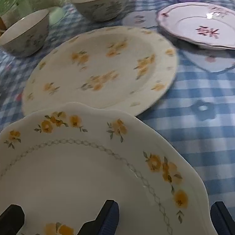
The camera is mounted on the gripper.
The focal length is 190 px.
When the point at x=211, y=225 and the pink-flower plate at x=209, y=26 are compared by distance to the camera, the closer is the point at x=211, y=225.
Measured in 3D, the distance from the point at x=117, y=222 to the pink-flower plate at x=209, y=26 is 0.351 m.
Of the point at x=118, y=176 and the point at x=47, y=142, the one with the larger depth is the point at x=47, y=142.
